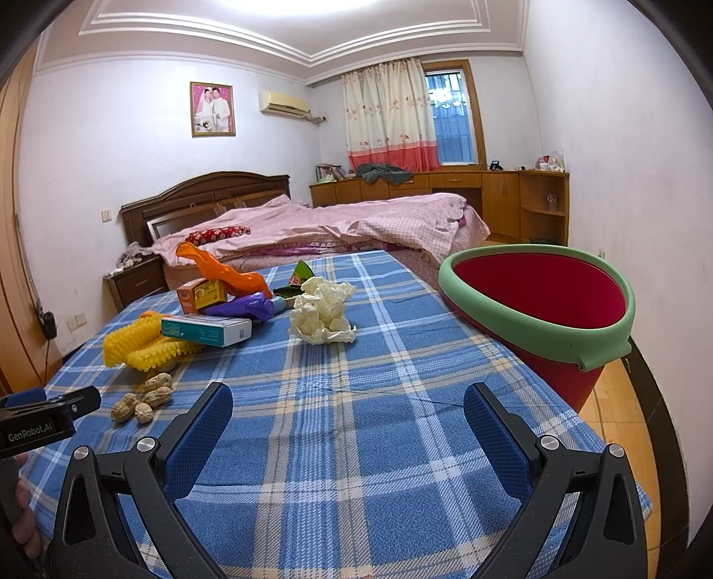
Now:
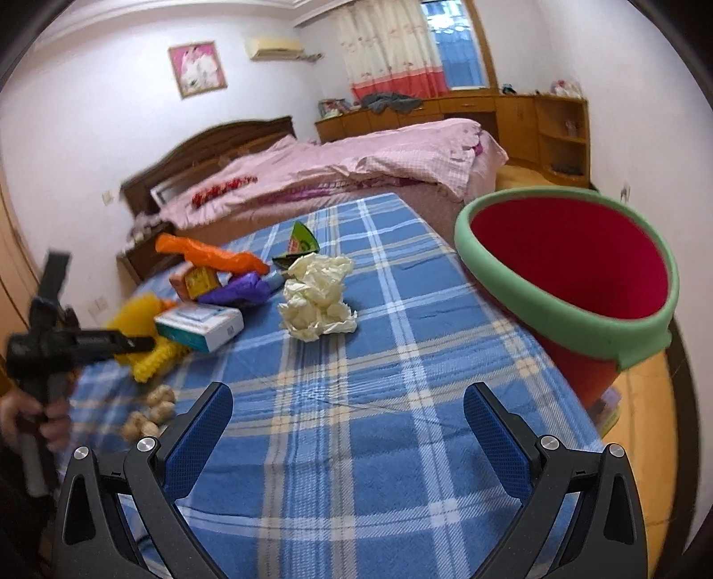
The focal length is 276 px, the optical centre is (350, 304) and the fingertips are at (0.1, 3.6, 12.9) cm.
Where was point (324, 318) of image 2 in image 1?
[327, 330]
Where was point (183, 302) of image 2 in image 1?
[187, 313]
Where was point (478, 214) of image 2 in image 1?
[460, 262]
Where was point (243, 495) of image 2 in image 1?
[244, 466]
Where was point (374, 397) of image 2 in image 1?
[372, 386]
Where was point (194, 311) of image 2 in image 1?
[203, 317]
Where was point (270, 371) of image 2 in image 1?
[274, 369]
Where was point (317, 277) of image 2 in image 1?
[325, 294]
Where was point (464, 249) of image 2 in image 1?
[447, 285]
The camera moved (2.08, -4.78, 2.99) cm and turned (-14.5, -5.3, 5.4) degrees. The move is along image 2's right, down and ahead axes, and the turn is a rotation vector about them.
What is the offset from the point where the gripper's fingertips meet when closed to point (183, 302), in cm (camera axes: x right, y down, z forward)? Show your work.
In image 1: (187, 313)
Lens distortion: too large to triangulate
Depth by eye ≈ 26.6 cm
Right of the camera ≈ -18.6 cm
Down from the camera ≈ -0.2 cm
From the fingertips = (right, down, depth) − fingertips = (-18.6, -0.2, 26.6) − (0.1, 3.6, 12.9) = (-18.7, -3.8, 13.7) cm
If I closed now, would that point be between the fingertips? no
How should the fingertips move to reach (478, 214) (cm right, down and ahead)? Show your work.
In image 1: (460, 262)
Lens distortion: too large to triangulate
Depth by eye ≈ 25.6 cm
Right of the camera ≈ 13.4 cm
Down from the camera ≈ -9.5 cm
From the fingertips = (right, down, depth) − fingertips = (13.4, -9.5, 25.6) − (0.1, 3.6, 12.9) = (13.3, -13.1, 12.7) cm
If I closed now, would that point be between the fingertips? no
